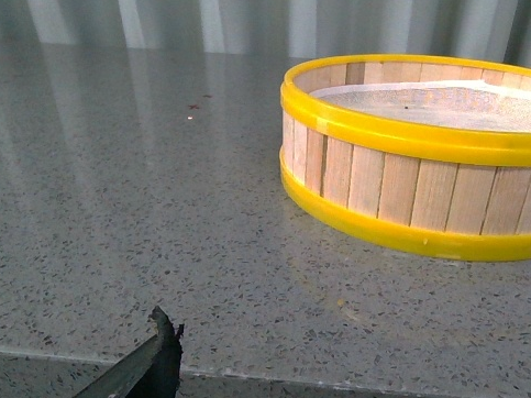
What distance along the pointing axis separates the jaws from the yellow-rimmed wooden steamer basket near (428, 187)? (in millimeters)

123 millimeters.

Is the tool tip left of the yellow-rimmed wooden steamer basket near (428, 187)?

Yes.

